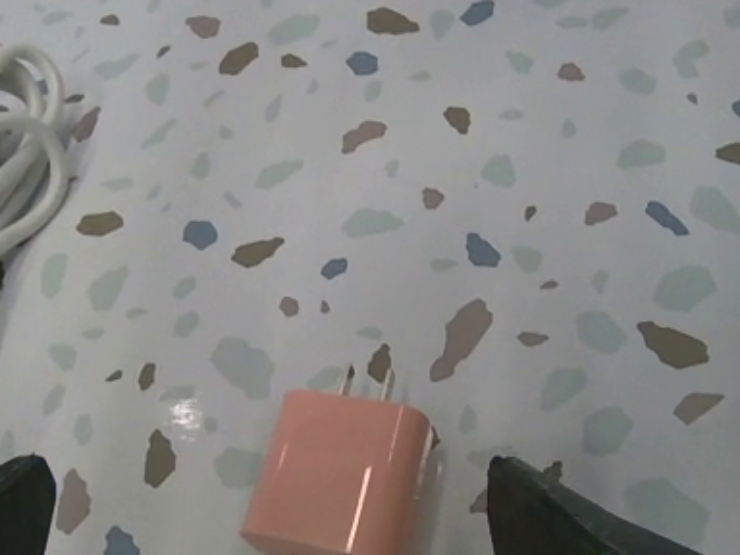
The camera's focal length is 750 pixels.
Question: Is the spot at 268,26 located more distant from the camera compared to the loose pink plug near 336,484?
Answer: yep

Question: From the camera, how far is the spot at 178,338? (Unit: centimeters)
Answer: 25.4

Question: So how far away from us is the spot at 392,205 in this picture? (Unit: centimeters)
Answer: 27.1

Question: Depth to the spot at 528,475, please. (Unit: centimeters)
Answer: 12.7

